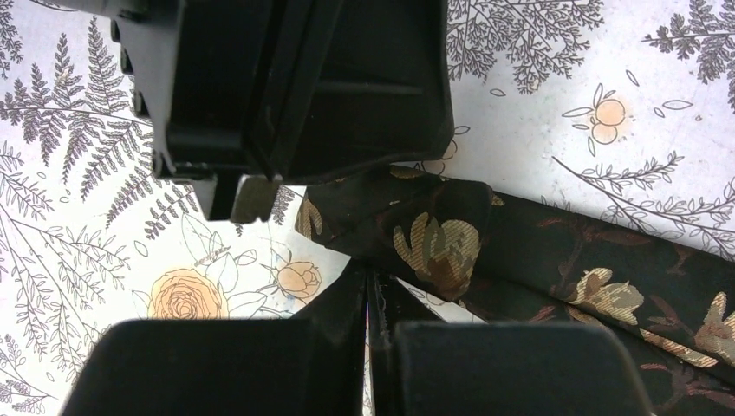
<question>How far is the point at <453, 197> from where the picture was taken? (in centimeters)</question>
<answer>13cm.</answer>
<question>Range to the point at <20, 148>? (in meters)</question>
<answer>0.18m.</answer>
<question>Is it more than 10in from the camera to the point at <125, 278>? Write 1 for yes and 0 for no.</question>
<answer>0</answer>
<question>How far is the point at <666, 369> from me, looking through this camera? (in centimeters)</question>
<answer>13cm.</answer>
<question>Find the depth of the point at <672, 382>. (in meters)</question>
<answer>0.13m.</answer>
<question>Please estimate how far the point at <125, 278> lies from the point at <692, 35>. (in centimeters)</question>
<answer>25cm.</answer>
